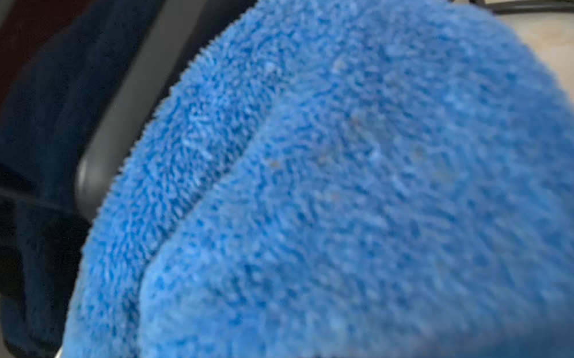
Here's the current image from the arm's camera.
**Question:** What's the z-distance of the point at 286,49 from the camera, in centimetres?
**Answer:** 6.7 cm

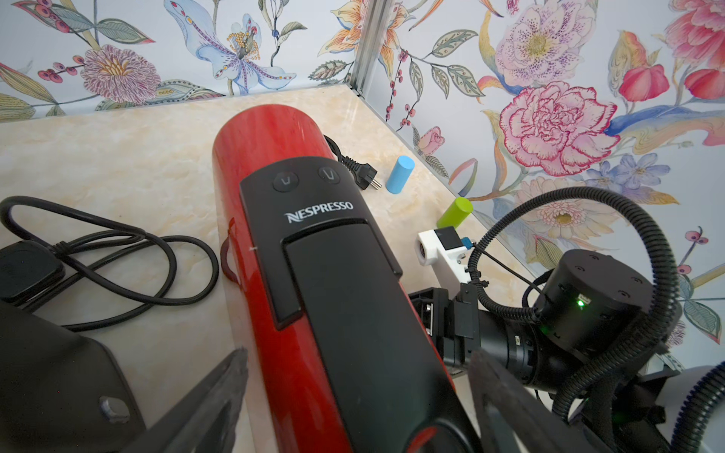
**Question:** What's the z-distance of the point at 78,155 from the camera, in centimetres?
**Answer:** 31.7 cm

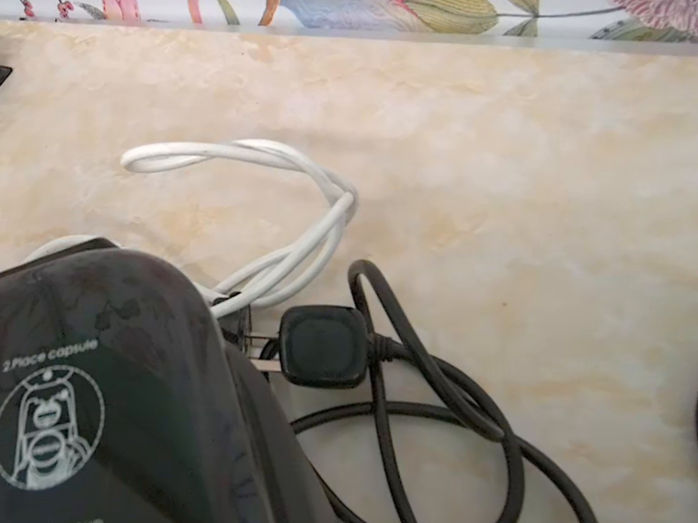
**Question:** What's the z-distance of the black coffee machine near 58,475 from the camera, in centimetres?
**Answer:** 9.3 cm

